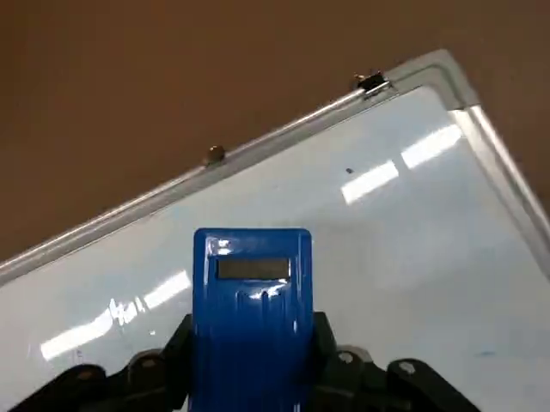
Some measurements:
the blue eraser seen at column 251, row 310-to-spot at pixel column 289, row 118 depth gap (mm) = 114
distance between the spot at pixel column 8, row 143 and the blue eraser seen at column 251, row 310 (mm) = 265
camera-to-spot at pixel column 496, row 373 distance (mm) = 202
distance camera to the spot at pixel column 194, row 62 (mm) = 259
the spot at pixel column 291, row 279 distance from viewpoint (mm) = 132
